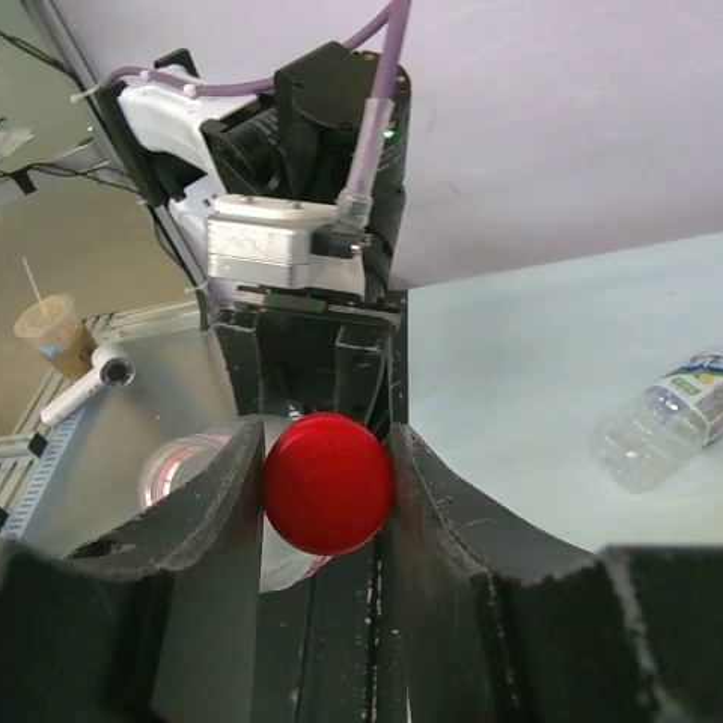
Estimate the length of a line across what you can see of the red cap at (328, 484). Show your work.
Real span ~ 3.1 cm
Endpoints: (328, 413), (328, 555)
Span in the image = 555 - 413 = 142 px
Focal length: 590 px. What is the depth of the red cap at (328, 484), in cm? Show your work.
Depth = focal length * real span / span in the image = 590 * 3.1 / 142 = 12.9 cm
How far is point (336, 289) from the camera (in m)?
0.266
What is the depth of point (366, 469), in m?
0.129
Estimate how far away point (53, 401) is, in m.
0.889
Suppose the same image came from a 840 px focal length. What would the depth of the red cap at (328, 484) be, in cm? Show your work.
Depth = focal length * real span / span in the image = 840 * 3.1 / 142 = 18.3 cm
